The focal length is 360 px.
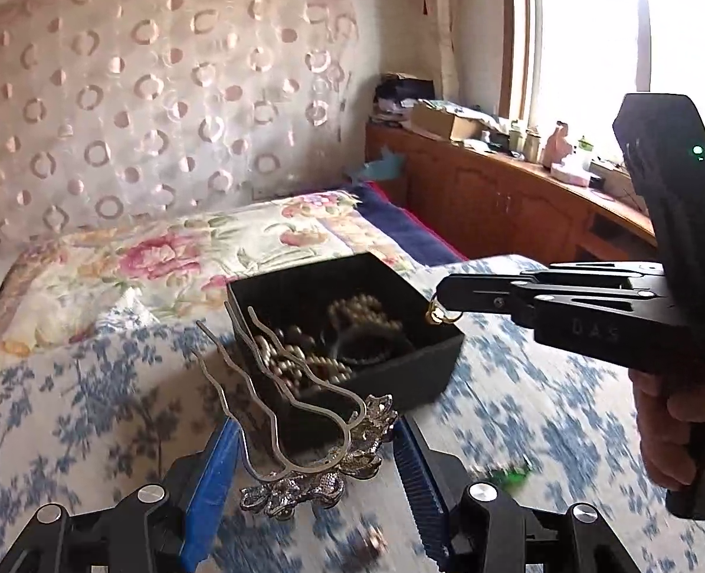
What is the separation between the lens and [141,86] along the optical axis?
1.45 m

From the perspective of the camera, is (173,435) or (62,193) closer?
(173,435)

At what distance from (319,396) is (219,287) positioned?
2.419 feet

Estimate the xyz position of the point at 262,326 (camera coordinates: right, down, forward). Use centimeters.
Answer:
(-7.0, 3.1, 27.5)

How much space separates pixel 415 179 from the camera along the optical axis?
6.341ft

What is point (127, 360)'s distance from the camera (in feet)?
0.85

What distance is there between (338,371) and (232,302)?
0.297ft

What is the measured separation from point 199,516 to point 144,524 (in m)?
0.01

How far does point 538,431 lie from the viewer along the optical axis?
232 millimetres

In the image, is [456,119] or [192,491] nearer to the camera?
[192,491]

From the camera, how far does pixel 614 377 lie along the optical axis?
0.28 m

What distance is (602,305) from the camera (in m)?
0.12

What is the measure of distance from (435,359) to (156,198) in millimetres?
2013

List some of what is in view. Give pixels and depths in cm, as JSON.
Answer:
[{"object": "silver hair comb", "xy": [324, 488], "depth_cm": 11.1}, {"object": "blue floral cover", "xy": [82, 432], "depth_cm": 19.3}, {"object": "wooden cabinet", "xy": [495, 208], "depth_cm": 150.7}, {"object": "black jewelry box", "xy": [430, 353], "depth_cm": 21.5}, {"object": "small earring", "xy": [369, 544], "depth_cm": 15.9}]

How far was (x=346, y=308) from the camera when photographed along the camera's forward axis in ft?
1.00

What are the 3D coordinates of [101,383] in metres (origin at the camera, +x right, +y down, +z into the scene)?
(-0.202, 0.074, 0.235)

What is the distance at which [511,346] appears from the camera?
0.31m

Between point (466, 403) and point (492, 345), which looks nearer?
point (466, 403)
